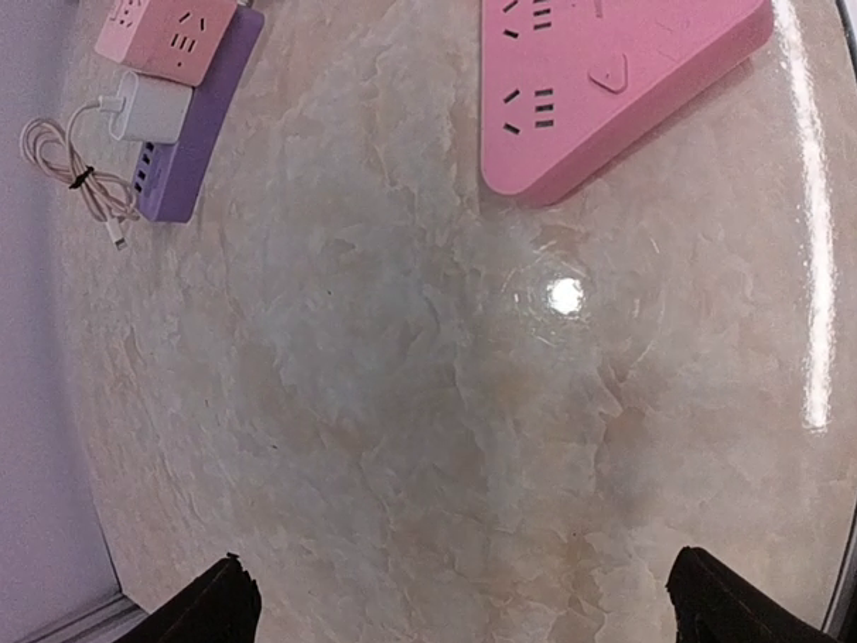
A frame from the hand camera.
Say whether the pink socket block at x=583, y=74 is left of the gripper.
(1) Yes (2) No
Answer: 2
To aim the TCP right at the pink socket block at x=583, y=74, is that up or down in the image?
(1) down (2) up
Answer: 2
